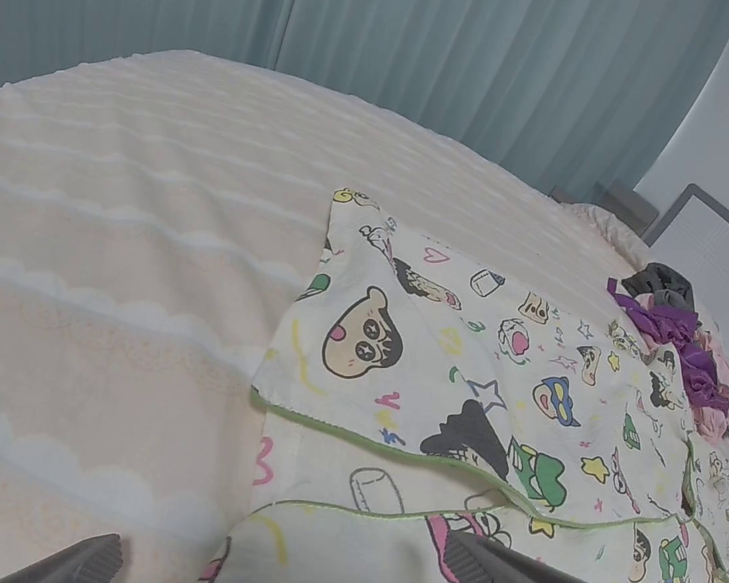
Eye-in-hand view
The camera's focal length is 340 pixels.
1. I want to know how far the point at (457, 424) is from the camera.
6.3 inches
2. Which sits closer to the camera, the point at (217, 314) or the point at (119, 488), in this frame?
the point at (119, 488)
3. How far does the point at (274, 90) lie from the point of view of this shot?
28.0 inches
